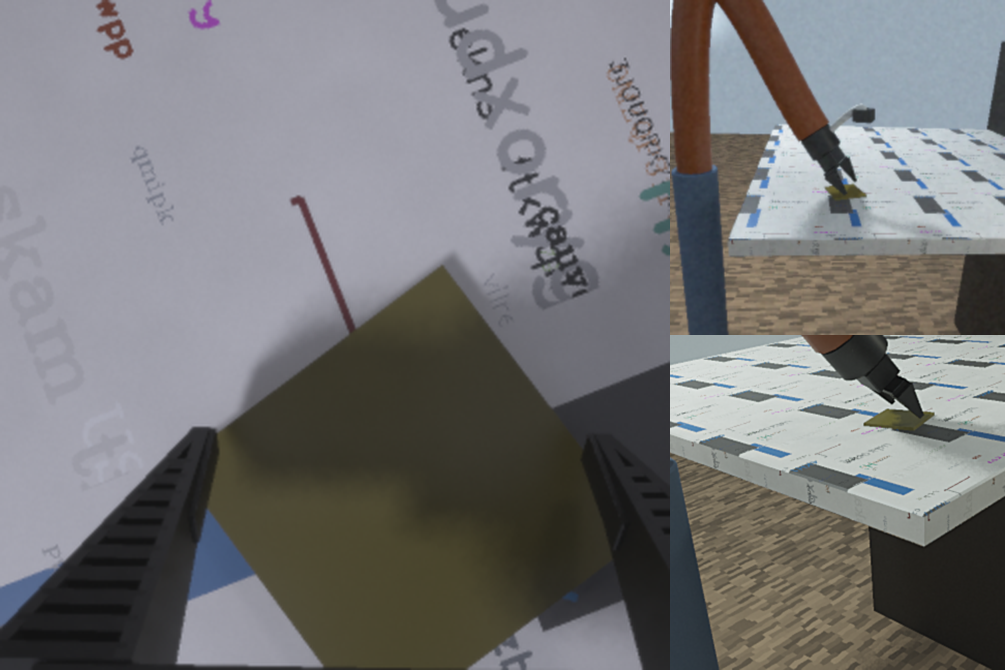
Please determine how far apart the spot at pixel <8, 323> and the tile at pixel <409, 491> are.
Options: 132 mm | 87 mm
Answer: 87 mm
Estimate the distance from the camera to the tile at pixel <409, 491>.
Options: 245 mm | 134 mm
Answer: 134 mm
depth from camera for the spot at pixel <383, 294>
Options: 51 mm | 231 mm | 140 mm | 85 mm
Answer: 140 mm
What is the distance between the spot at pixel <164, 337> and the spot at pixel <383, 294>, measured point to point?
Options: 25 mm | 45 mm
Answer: 45 mm
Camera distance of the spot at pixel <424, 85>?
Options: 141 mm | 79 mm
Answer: 141 mm
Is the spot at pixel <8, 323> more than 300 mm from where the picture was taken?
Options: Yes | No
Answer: No
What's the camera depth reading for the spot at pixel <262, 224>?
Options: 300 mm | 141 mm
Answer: 141 mm
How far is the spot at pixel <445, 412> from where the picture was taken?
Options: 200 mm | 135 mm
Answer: 135 mm
